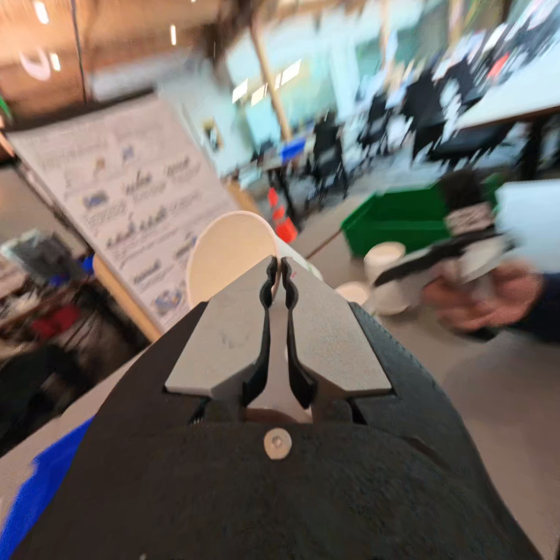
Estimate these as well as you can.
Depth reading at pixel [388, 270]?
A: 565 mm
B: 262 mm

B

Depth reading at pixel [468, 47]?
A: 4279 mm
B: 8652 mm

A

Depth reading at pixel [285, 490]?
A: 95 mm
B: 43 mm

B

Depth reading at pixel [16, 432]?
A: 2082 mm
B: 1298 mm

B

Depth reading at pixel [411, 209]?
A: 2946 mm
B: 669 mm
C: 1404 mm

B

